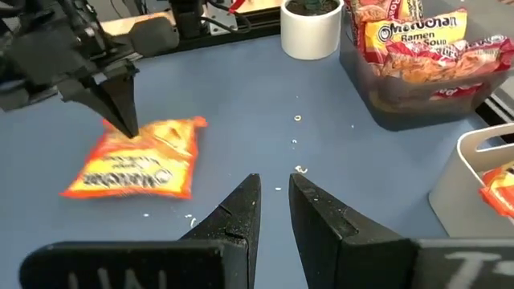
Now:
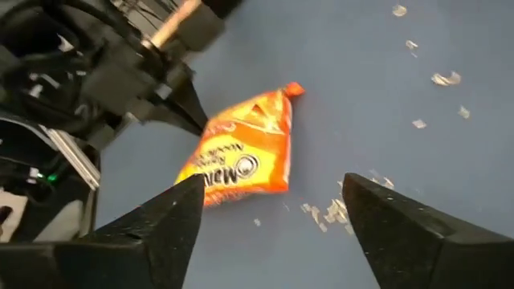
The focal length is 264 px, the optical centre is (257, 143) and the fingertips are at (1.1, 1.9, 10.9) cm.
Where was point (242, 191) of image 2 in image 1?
[155, 193]
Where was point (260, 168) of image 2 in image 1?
[173, 180]
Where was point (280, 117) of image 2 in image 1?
[190, 143]
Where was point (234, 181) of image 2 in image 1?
[152, 186]
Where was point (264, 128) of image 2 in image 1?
[177, 149]
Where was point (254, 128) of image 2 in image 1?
[170, 147]
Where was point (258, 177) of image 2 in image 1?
[171, 186]
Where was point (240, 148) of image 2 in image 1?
[158, 160]
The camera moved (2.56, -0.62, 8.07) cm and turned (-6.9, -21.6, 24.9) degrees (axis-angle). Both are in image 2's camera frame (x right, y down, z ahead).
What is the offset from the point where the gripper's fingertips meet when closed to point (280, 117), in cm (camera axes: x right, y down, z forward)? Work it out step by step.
In image 1: (190, 143)
Lens distortion: small
Corrected for the turn = (190, 143) rotated by (6.9, 21.6, -24.9) degrees = (287, 118)
Parallax in x = 287 − 280 = 7 px, too small to triangulate
Depth by eye ≈ 22.8 cm
Right of the camera = (x − centre x) × depth / focal length = (280 − 257) × 22.8 / 264 = 2.0 cm
Down from the camera = (y − centre y) × depth / focal length = (117 − 143) × 22.8 / 264 = -2.2 cm
Offset = (right, down, depth) − fingertips = (2.0, -2.2, 22.8) − (1.1, 1.9, 10.9) = (0.9, -4.1, 11.9) cm
Between the fingers? no
